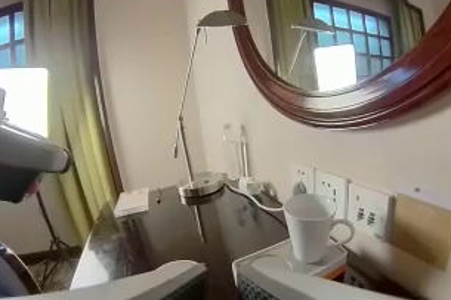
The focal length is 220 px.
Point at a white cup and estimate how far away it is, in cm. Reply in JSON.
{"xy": [309, 213], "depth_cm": 35.8}
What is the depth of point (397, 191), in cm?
29.0
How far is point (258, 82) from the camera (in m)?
0.60
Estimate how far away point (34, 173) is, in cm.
17.4
